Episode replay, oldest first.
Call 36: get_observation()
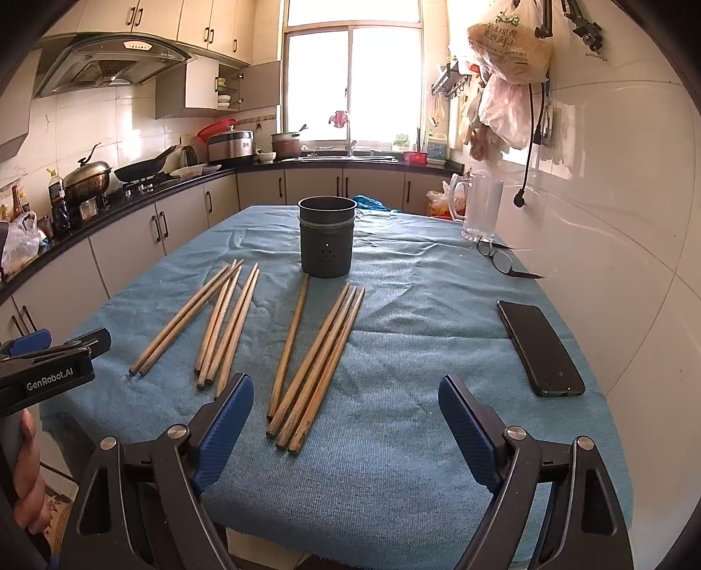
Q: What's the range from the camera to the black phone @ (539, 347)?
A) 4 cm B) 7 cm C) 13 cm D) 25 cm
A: D
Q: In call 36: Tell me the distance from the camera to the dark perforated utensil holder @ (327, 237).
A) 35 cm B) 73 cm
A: A
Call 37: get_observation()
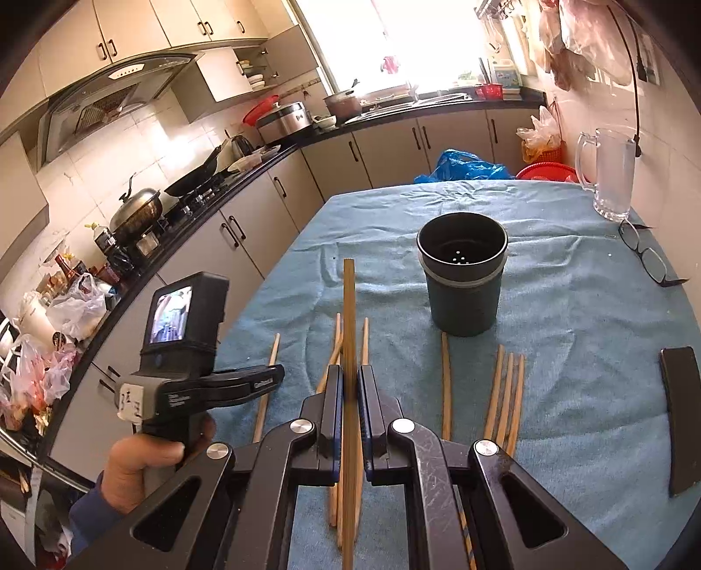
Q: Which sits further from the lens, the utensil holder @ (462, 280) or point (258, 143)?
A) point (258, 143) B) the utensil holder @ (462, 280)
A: A
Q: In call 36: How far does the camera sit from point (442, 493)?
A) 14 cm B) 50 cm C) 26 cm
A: A
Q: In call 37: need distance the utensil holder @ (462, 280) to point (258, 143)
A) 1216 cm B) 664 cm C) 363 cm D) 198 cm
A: D
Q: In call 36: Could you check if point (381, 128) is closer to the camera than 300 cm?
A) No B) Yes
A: B
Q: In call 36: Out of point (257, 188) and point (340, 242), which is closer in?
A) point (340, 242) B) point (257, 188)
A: A
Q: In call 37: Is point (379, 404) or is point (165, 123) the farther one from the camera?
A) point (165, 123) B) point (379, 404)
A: A
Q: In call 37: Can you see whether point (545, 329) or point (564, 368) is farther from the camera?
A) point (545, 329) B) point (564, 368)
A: A
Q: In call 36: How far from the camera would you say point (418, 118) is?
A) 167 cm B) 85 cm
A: A
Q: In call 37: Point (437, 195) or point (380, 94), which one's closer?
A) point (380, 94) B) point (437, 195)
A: B
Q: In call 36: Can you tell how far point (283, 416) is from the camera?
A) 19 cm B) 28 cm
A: A
